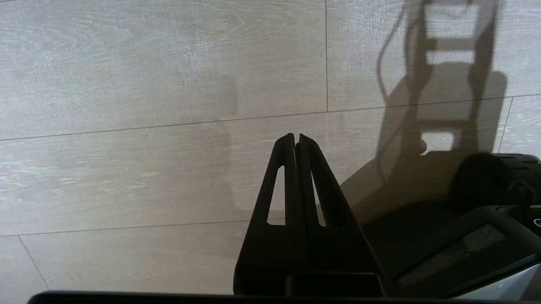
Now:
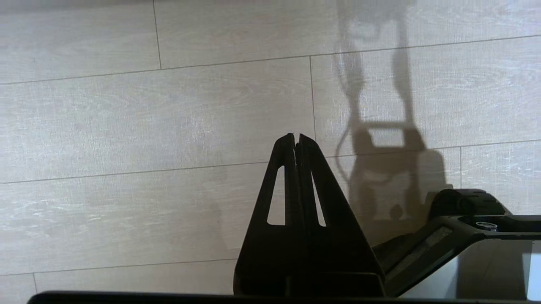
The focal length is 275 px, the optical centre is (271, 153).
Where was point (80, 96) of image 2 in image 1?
[7, 31]
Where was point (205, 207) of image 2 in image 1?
[194, 170]
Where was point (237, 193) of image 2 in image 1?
[230, 153]
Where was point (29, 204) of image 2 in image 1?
out of view
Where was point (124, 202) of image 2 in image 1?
[99, 165]
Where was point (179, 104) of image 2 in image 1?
[145, 42]
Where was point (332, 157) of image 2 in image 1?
[346, 110]
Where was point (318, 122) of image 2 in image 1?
[331, 65]
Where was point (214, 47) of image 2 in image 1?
out of view
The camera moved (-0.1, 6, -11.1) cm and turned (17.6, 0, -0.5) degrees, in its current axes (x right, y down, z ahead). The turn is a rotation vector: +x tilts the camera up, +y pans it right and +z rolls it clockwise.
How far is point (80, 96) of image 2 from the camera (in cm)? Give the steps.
In image 1: (7, 31)
Lens distortion: small
Without the rotation = (7, 31) rotated by (-17.6, 0, 0.5) degrees = (29, 120)
Parallax in x = 29 − 80 = -51 px
Pixels from centre = 29 − 271 = -242 px
Depth = (focal length × move right − pixels from centre × move ahead) / parallax = (275 × (-0.1) − (-242) × (-11.1)) / (-51) = (-27.5 − 2686.2) / (-51) = -2713.7 / (-51) = 53.2 cm
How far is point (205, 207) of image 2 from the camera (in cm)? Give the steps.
In image 1: (194, 170)
Lens distortion: small
Without the rotation = (194, 170) rotated by (-17.6, 0, 0.5) degrees = (188, 259)
Parallax in y = 259 − 207 = 52 px
Pixels from centre = 259 − 153 = 106 px
Depth = (focal length × move down − pixels from centre × move ahead) / parallax = (275 × 6 − 106 × (-11.1)) / 52 = (1650 − (-1176.6)) / 52 = 2826.6 / 52 = 54.4 cm
